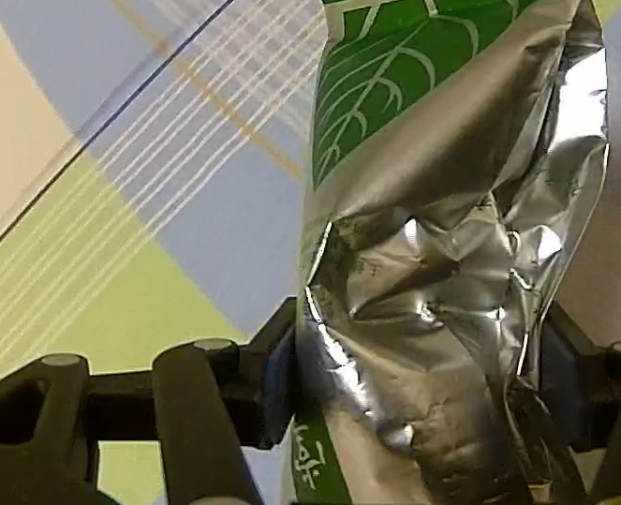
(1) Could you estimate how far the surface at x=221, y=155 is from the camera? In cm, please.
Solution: 33.5 cm
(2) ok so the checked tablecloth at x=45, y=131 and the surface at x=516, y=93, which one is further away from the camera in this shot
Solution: the checked tablecloth at x=45, y=131
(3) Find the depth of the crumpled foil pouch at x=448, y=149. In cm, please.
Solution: 12.4 cm
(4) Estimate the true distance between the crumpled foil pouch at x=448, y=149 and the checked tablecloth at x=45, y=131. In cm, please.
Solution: 31.1 cm
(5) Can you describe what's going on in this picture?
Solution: A black gripper has its jaws on either side of a crumpled, shiny silver package with green printed areas and a white leaf-like line pattern. Beneath it is a patterned surface in blue, green and cream, crossed by white, orange and dark lines.
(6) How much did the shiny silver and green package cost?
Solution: I can't tell its price from the photo.
